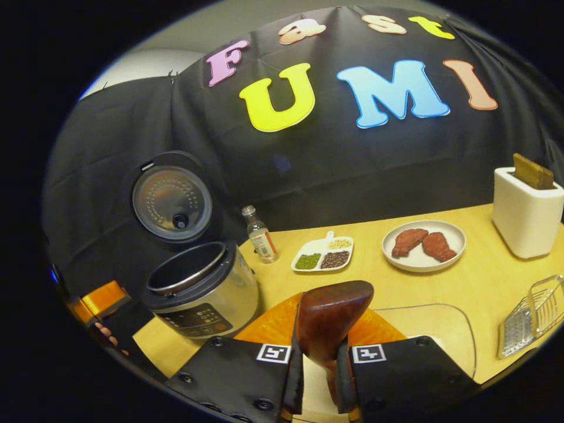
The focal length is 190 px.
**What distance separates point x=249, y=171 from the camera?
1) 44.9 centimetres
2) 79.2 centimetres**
2

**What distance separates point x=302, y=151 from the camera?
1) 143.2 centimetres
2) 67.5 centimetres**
2

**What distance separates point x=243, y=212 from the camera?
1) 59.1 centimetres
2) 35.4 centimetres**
1

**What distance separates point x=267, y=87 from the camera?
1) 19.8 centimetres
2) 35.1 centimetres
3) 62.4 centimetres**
3

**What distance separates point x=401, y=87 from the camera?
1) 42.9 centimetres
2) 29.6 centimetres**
1

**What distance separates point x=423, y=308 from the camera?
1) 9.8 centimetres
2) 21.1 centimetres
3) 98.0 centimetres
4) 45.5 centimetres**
2

